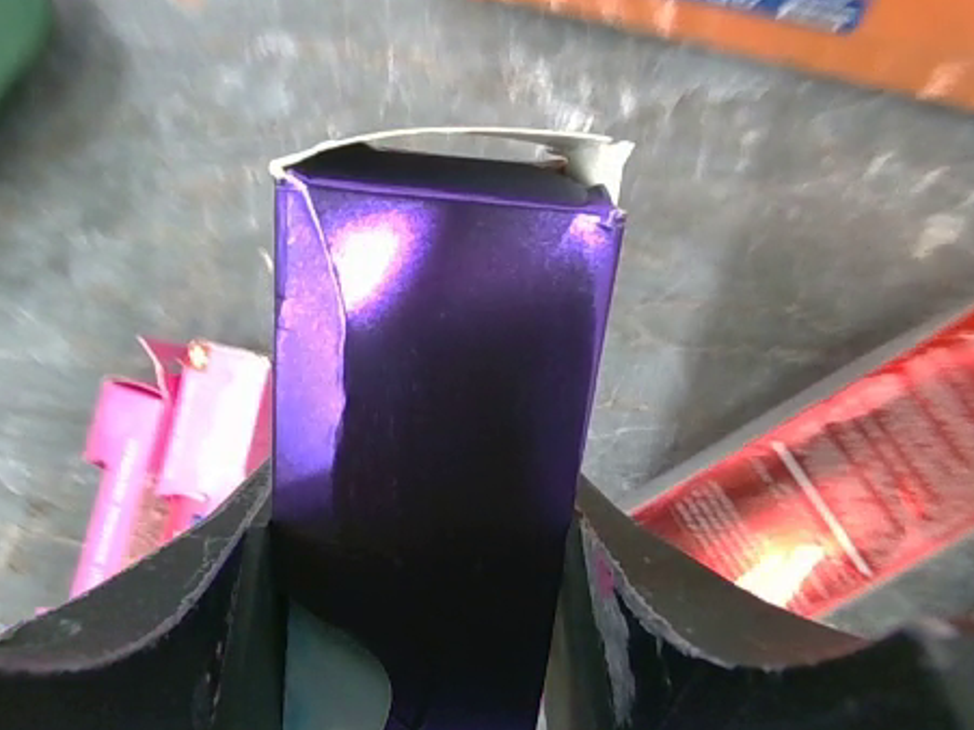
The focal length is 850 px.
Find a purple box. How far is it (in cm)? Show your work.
Pixel: (443, 288)
Endpoints: (275, 497), (573, 497)
Span in pixels = 573 - 275 = 298 px
Actual span ≈ 3.8 cm
Distance = focal length · actual span / span in pixels = 850 · 3.8 / 298 = 10.8 cm
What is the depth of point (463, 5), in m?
0.359
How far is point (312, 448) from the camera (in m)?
0.106
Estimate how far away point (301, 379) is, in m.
0.104
